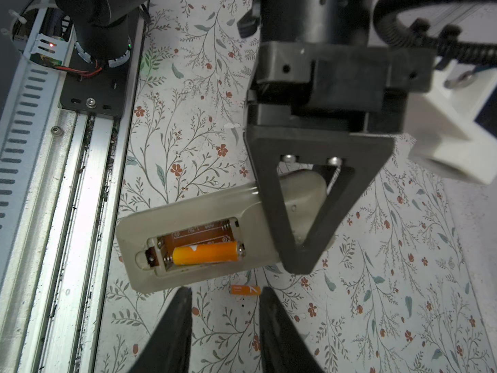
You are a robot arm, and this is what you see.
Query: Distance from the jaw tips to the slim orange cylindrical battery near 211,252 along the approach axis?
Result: 1.1 in
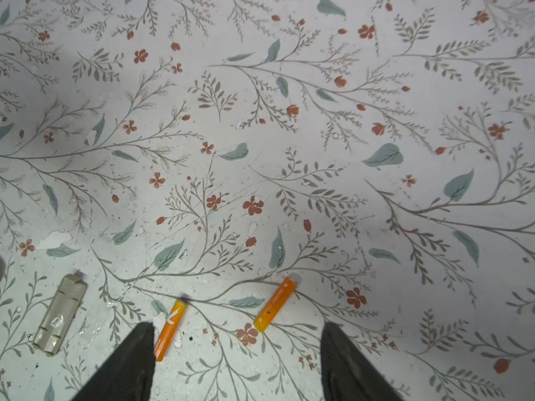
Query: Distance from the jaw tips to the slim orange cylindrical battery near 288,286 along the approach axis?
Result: 3.4 in
